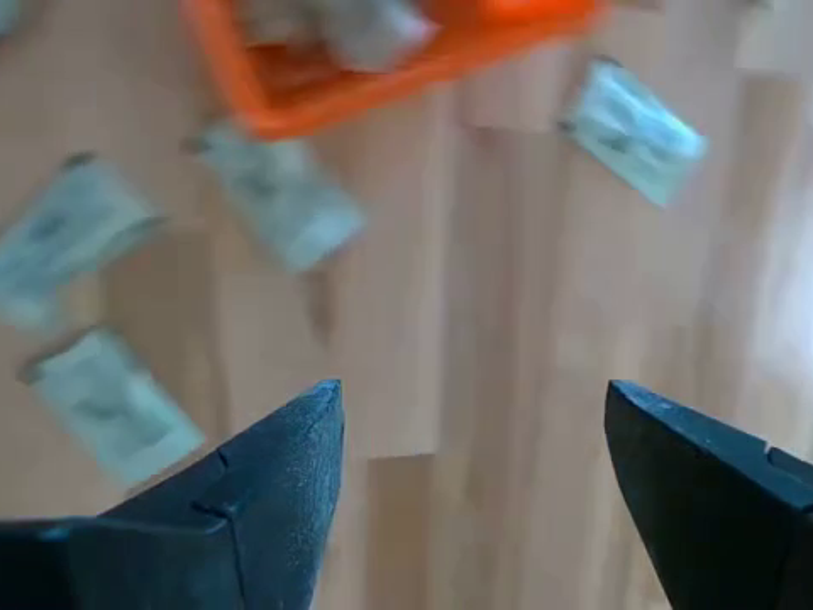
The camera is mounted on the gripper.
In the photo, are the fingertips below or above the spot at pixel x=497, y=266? below
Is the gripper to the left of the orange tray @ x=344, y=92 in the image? no
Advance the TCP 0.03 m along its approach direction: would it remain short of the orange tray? yes
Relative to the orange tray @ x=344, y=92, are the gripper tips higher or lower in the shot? lower
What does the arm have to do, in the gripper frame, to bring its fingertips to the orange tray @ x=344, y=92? left: 0.035 m / up: 0.058 m / forward: 0.071 m
